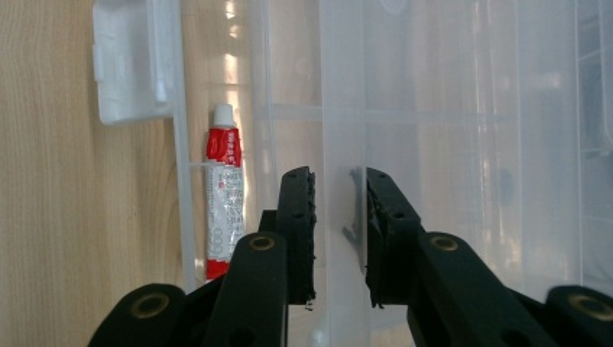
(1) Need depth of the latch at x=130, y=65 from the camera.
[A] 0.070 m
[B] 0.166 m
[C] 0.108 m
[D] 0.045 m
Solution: B
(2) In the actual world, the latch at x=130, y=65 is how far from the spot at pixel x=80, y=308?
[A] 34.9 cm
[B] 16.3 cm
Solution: B
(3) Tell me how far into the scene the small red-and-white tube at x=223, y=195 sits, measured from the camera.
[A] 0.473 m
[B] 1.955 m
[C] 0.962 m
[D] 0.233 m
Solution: D
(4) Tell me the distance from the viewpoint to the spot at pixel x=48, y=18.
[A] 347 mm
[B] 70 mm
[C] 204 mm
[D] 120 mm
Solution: C
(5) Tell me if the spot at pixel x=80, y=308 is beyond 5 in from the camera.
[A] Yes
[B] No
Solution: A
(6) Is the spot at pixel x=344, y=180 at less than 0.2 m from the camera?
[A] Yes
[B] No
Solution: A
